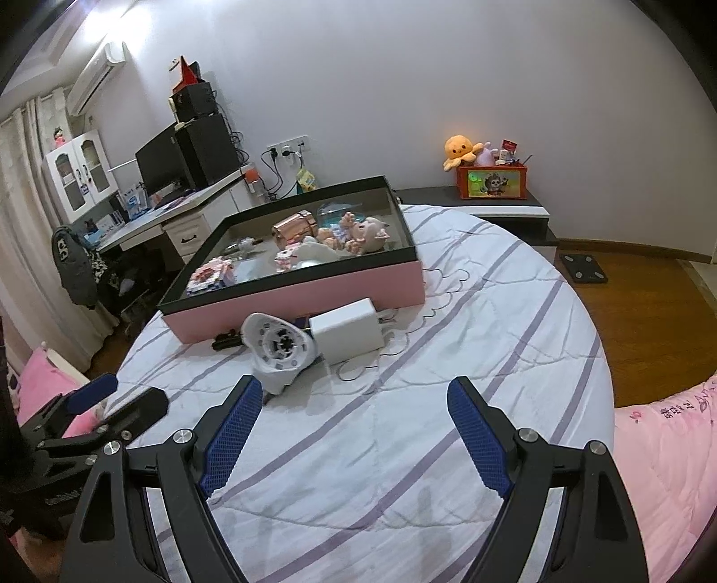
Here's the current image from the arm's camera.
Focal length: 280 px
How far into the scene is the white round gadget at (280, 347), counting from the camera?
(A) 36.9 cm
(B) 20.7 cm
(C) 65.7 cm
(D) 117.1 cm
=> B
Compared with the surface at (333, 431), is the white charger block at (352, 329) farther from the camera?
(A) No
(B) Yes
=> B
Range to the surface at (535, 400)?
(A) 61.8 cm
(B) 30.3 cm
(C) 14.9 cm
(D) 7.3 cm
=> C
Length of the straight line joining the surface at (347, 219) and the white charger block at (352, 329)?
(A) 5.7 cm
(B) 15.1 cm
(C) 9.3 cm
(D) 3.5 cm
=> B
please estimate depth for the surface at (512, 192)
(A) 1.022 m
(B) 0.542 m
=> A
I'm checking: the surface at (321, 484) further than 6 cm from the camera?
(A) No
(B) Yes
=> B
